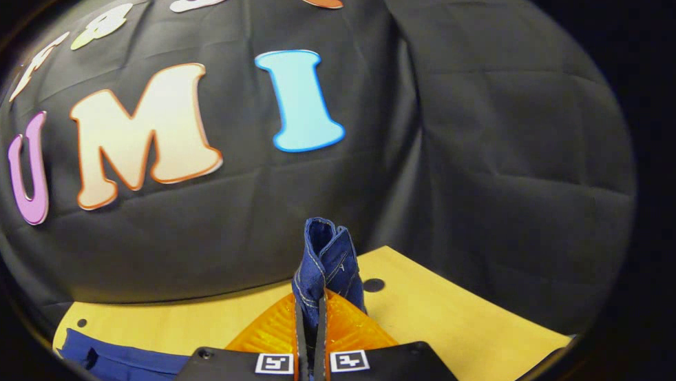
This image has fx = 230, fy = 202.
<question>Is it the surface at <234, 269> or the surface at <237, 90> that's farther from the camera? Tell me briefly.</question>
<answer>The surface at <234, 269> is the more distant one.</answer>
<question>Is it the surface at <197, 216> or the surface at <356, 122> that's farther from the camera? Tell me briefly.</question>
<answer>The surface at <356, 122> is the more distant one.</answer>
<question>Is it the surface at <371, 107> or the surface at <389, 275> that's farther from the camera? Tell me briefly.</question>
<answer>The surface at <371, 107> is the more distant one.</answer>
<question>How far back from the lens is the surface at <379, 273>? Tell me briefly.</question>
<answer>I'd say 20.9 inches.</answer>
<question>How long would a straight line from the surface at <356, 122> to the surface at <379, 273> be? Tell me briefly.</question>
<answer>approx 19.3 inches</answer>
<question>How distant is the surface at <237, 90> from the surface at <371, 107>? Tell me briefly.</question>
<answer>I'd say 15.9 inches.</answer>
<question>Next, the distance between the surface at <197, 216> and the surface at <234, 269>. Tell me briefly.</question>
<answer>It comes to 8.1 inches.</answer>
